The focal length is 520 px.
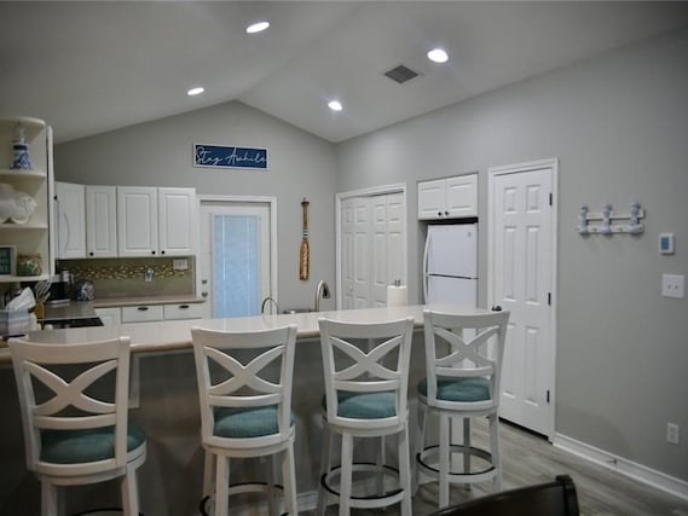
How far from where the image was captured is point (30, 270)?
2.66 metres

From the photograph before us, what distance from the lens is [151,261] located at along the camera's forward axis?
5.78 metres

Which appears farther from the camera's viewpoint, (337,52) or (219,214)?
(219,214)

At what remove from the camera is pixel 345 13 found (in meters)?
3.87

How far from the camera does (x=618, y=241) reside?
3.37 meters

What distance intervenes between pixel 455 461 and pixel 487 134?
2.59 meters

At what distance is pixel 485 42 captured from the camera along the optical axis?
146 inches

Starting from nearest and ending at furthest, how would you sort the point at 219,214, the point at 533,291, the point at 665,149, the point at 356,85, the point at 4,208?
the point at 4,208 → the point at 665,149 → the point at 533,291 → the point at 356,85 → the point at 219,214

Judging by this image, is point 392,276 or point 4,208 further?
point 392,276

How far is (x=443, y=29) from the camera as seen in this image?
145 inches

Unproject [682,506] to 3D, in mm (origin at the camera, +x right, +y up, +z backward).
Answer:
(1875, -1381, -2918)

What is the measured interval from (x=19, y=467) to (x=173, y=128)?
4427mm

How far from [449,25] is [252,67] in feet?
6.15

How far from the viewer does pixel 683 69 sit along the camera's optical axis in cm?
300

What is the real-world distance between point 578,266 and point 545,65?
1458 mm

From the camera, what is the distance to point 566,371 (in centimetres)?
373

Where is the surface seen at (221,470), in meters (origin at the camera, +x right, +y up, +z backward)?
(-0.49, -0.85, -2.05)

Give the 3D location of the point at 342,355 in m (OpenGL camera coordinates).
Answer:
(-0.01, -0.55, -2.87)

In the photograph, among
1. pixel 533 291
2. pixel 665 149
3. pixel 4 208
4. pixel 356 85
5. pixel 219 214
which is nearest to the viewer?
pixel 4 208

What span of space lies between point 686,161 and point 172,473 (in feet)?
10.6

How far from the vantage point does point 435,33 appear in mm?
3750

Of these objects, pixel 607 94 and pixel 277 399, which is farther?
pixel 607 94

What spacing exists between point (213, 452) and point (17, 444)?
90 cm
